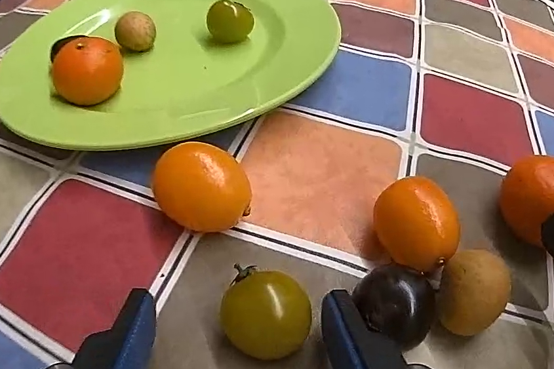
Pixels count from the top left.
To tow the dark plum further from the centre of the photo, which side of it should the rope be tied to, left or right?
right

If the round orange at column 539, row 198 got shoved away from the dark plum, would it move to the right from the camera's view?
yes

To keep a tool well away from the brown fruit at column 474, row 291, on which side of the green tomato at column 266, row 314 should it wait, left or right in the image?
left

Measuring each object's horizontal distance from the right edge of the image, which is closer, the green tomato at column 266, row 314 or the brown fruit at column 474, row 291?
the brown fruit

Which way should the round orange at column 539, row 198 be pushed to move it toward the nearest side edge of the photo, left or right?
right

